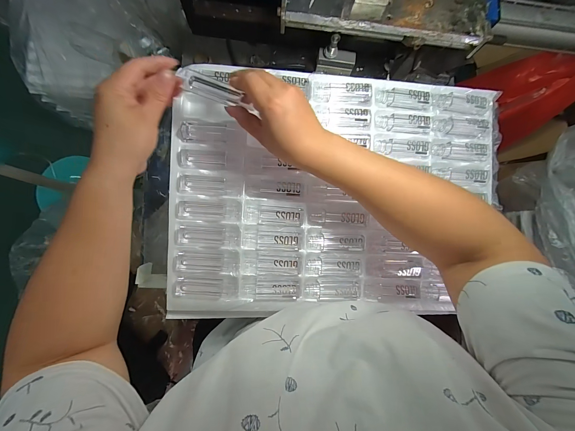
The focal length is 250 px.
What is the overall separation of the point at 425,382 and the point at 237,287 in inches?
9.05

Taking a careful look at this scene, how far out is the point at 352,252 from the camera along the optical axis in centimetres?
34.7

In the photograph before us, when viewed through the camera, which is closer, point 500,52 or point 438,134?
point 438,134

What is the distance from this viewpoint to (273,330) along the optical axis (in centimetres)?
23.8

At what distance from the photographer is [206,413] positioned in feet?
0.603

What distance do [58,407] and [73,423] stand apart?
2.0 centimetres

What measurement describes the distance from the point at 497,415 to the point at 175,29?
739mm

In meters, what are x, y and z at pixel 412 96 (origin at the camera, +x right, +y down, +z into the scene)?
(0.178, -0.170, 0.355)

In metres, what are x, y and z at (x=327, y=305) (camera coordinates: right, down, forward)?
(0.046, 0.105, 0.288)

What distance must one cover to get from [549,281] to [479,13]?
329 mm

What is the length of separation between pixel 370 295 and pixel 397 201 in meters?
0.167

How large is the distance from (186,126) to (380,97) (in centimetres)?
27.1

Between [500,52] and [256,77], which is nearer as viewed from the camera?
[256,77]

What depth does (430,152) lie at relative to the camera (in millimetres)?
360

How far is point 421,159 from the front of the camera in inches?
14.18

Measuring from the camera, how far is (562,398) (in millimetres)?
155

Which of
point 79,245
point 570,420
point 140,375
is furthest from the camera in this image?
point 140,375

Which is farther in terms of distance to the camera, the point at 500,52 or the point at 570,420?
the point at 500,52

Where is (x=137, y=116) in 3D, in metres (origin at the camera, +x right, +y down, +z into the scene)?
(-0.143, -0.094, 0.236)

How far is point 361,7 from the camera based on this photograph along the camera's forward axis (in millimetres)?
305

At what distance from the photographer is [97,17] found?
0.657 meters

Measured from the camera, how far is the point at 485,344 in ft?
0.679

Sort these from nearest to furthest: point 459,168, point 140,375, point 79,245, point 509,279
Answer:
point 509,279
point 79,245
point 459,168
point 140,375
